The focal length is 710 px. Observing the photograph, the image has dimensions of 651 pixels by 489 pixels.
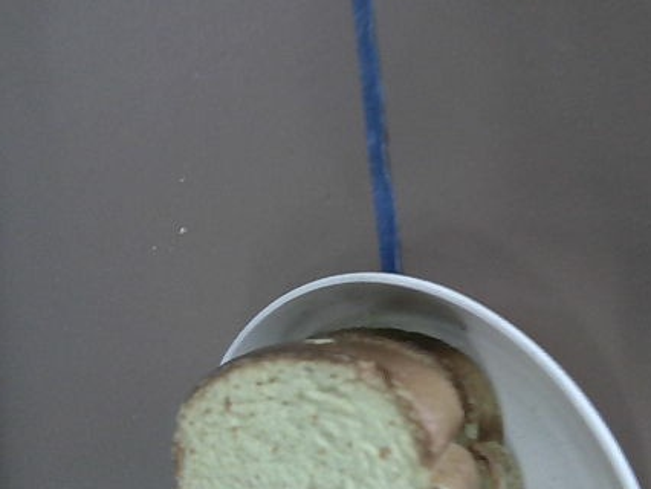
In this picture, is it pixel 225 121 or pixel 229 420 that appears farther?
pixel 225 121

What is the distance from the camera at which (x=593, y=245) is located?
8.66 inches

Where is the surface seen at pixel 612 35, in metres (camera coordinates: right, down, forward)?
(0.089, -0.065, 0.214)

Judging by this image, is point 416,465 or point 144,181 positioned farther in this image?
point 144,181

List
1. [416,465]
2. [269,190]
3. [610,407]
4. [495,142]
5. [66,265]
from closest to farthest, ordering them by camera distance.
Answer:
[416,465] → [610,407] → [495,142] → [269,190] → [66,265]

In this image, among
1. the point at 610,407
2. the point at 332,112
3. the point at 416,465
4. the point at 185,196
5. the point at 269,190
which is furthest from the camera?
the point at 185,196

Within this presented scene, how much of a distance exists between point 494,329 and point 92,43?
0.282 metres

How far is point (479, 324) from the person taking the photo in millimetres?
242

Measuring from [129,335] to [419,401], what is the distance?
227 mm

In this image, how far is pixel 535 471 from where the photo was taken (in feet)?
0.754

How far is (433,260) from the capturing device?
261mm

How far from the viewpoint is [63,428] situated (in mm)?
437

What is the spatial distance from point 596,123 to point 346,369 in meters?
0.110

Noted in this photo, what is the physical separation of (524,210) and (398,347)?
64 mm

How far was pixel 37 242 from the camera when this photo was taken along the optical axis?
1.465 feet

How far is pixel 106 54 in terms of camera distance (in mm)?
391

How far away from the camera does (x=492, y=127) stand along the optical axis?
242 millimetres

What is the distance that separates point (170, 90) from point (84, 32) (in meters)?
0.083

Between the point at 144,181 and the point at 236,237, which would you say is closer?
the point at 236,237

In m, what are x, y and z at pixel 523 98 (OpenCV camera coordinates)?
(0.067, -0.049, 0.234)

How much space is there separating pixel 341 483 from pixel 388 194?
11.3 cm

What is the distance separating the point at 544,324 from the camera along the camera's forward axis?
23.2 centimetres

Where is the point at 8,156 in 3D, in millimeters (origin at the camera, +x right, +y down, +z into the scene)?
(-198, -55, 465)
